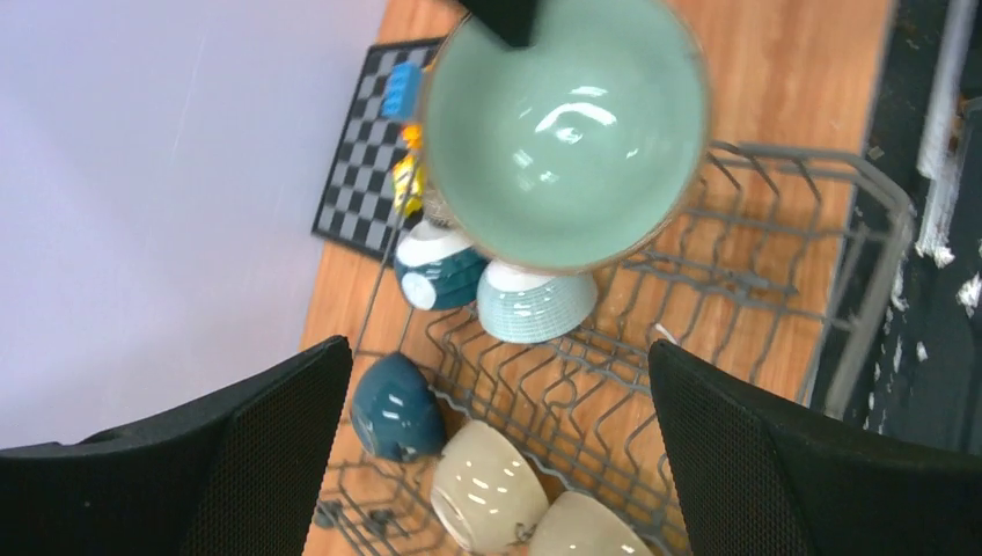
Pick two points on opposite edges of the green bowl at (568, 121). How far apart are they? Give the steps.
Actual size ≈ 11.6 cm
Edges: (425, 136), (708, 136)
Size in pixels = 708 - 425 = 283 px
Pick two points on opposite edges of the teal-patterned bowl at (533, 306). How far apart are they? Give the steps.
Actual size ≈ 9.7 cm
Edges: (477, 297), (589, 313)
Size in pixels = √((589 - 477)² + (313 - 297)²) = 113 px
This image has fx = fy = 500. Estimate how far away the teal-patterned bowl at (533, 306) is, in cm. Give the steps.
Distance from the camera = focal length · actual size / size in pixels = 500 · 9.7 / 113 = 42.9 cm
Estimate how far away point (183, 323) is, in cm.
68.9
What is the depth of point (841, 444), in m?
0.071
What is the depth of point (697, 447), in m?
0.114
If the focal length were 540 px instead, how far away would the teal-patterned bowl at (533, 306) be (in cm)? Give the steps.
Distance from the camera = focal length · actual size / size in pixels = 540 · 9.7 / 113 = 46.4 cm
